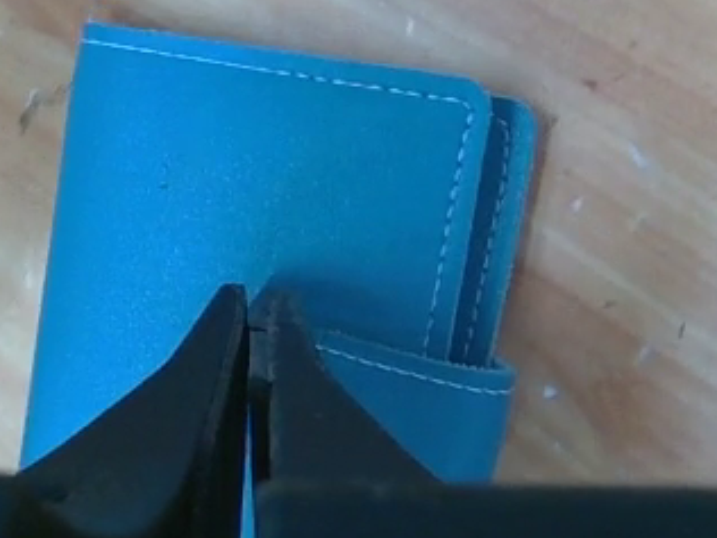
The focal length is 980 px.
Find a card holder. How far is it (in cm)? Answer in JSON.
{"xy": [289, 169], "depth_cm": 15.5}
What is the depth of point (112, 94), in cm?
16.3
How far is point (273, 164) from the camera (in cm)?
15.6
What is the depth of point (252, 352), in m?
0.119
